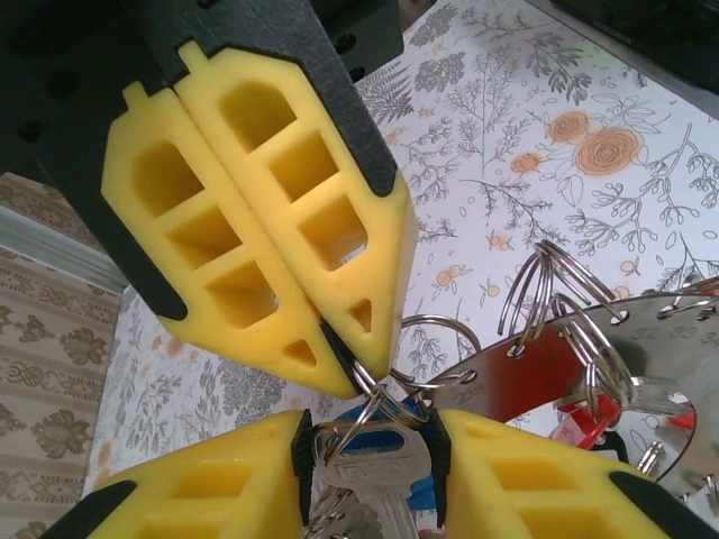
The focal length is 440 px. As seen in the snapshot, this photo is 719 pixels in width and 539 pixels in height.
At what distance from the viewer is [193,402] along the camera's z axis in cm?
46.1

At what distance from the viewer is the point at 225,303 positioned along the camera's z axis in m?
0.080

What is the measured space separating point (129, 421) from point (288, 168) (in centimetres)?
56.2

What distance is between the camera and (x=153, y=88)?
0.233ft

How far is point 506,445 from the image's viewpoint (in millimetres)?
72

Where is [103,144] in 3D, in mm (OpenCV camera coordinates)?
(-43, -21, 72)

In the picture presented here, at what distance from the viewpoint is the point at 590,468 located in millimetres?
64

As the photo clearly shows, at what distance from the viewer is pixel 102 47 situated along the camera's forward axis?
73 mm

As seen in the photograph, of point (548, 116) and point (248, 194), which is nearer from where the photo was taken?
point (248, 194)

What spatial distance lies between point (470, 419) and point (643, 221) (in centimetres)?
23.4

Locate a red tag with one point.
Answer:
(584, 428)

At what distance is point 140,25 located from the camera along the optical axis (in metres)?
0.069

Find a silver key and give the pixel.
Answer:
(376, 469)

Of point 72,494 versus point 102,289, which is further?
point 102,289

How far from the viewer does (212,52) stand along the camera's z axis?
70mm

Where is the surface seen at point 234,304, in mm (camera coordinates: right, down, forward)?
(-24, 6, 82)

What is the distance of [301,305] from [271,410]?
332mm

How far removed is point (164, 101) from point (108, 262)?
80.1cm

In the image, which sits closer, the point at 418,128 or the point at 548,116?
the point at 548,116

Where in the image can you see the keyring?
(664,359)
